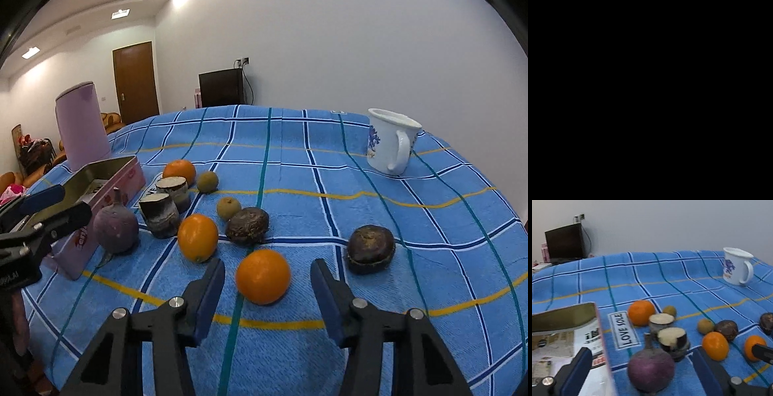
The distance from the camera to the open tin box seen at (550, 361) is eighteen centimetres.
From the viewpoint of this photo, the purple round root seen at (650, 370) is fourteen centimetres away.
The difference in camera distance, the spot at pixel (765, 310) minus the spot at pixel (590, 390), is thirteen centimetres.
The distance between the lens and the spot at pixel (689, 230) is one hundred twenty-eight centimetres.
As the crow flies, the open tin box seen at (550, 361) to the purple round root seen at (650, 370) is sixteen centimetres.
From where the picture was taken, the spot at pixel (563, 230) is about one hundred sixty centimetres away.
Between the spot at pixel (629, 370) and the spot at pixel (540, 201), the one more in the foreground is the spot at pixel (629, 370).
